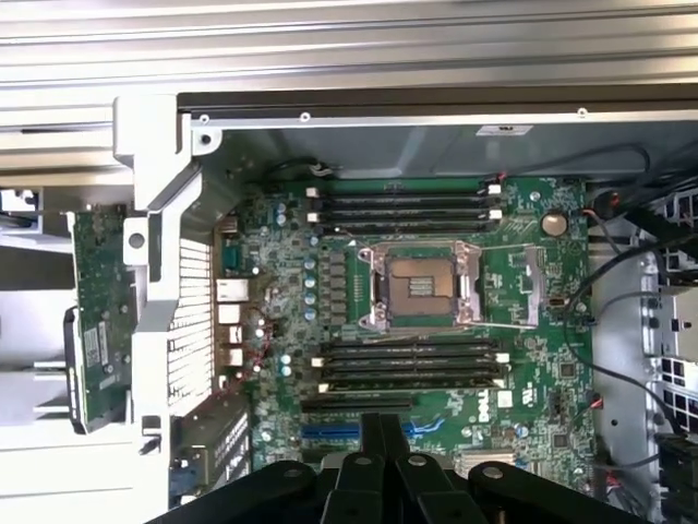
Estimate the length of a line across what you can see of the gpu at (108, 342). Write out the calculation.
Physical size ≈ 16.0 cm
Opposite edges: (101, 210), (113, 422)
Apparent size = √((113 − 101)² + (422 − 210)²) = 212 px
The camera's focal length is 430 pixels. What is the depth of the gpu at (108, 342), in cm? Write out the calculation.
Depth = focal length × physical size ÷ apparent size = 430 × 16.0 ÷ 212 = 32.5 cm
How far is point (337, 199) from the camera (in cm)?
35.7
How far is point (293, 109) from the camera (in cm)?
21.1
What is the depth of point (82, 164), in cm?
38.2
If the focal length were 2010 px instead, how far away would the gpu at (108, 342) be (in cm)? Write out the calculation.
Depth = focal length × physical size ÷ apparent size = 2010 × 16.0 ÷ 212 = 151.7 cm
